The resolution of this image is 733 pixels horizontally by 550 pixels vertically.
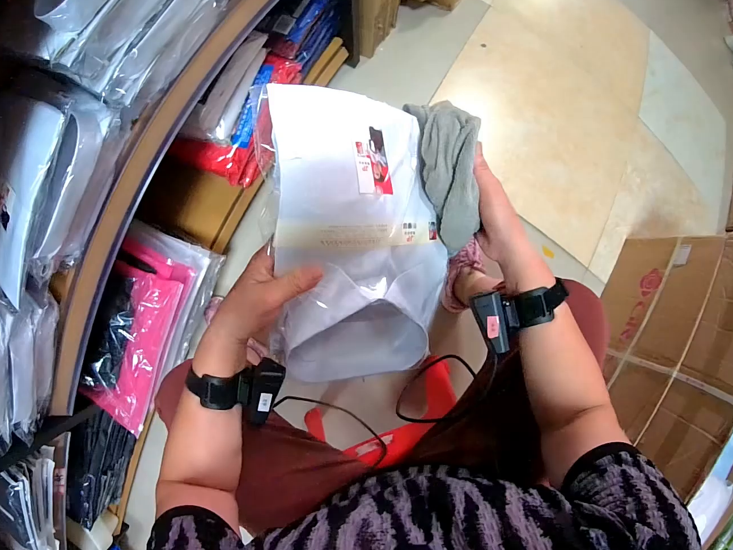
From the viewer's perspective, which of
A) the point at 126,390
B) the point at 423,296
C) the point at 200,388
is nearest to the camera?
the point at 200,388

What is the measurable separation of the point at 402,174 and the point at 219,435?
32.9 centimetres

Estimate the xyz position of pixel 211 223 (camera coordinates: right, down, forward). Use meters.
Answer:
(-0.340, -0.116, 0.709)

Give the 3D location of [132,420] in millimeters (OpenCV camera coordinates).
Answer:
(-411, 253, 473)

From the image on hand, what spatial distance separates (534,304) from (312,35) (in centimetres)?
65.3

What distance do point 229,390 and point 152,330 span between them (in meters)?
0.265

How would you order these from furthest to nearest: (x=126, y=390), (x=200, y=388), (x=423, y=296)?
(x=126, y=390) → (x=423, y=296) → (x=200, y=388)

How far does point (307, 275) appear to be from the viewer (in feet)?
1.032

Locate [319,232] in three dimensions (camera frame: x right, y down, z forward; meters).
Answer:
(-0.040, -0.037, 0.298)

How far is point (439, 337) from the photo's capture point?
80.7 centimetres

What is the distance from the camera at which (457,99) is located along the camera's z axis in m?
0.852

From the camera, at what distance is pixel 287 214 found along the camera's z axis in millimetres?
277

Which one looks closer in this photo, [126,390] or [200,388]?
[200,388]

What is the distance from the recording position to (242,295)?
0.300 metres

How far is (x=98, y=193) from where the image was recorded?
0.975 ft

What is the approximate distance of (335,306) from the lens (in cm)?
33.1

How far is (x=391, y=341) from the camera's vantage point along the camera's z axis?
16.83 inches

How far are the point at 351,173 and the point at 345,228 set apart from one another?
0.050m

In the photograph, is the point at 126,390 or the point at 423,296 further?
the point at 126,390

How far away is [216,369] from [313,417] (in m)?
0.579

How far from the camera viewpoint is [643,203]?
0.888 metres

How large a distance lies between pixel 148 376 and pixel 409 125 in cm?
54.6
